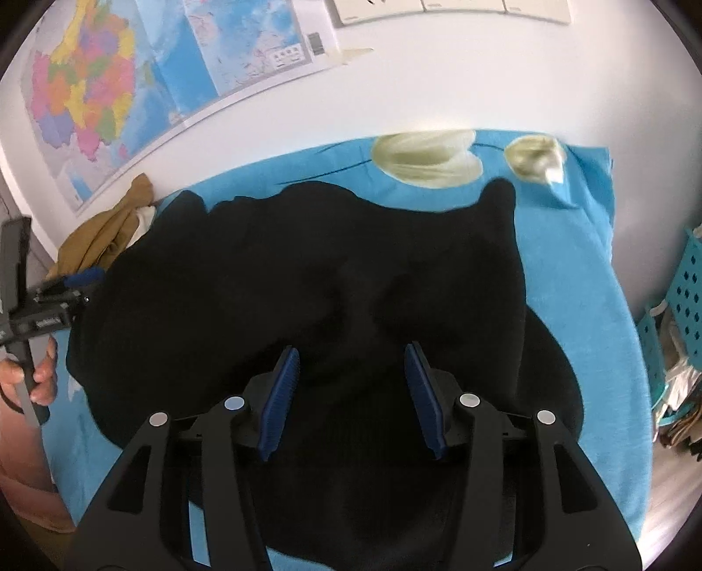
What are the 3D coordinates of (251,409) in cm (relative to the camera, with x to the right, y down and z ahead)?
(-3.2, 4.0, 7.5)

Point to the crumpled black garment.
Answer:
[307,272]

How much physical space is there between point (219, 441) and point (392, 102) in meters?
0.320

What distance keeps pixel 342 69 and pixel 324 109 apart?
0.181 ft

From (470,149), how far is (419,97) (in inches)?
3.12

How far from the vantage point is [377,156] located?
0.283 meters

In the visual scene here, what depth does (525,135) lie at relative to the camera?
22.1 cm

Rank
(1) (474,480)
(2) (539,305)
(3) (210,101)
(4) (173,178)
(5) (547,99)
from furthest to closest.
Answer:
(4) (173,178)
(3) (210,101)
(5) (547,99)
(2) (539,305)
(1) (474,480)

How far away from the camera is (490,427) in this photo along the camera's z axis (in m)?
0.061

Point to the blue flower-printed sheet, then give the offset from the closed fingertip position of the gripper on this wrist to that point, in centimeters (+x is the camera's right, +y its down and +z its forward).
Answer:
(571, 281), offset (15.2, -3.7, 1.3)

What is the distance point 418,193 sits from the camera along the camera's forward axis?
27.4 centimetres

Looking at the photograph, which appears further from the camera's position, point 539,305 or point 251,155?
point 251,155

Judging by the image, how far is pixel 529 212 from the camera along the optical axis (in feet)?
0.635

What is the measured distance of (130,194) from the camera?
354 millimetres

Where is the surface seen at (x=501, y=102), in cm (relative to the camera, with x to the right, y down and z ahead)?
(16.2, -19.4, 21.1)

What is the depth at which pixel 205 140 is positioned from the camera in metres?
0.320

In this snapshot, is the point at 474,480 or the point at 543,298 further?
the point at 543,298

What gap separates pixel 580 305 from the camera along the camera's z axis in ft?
0.426

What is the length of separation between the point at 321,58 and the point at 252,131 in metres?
0.138
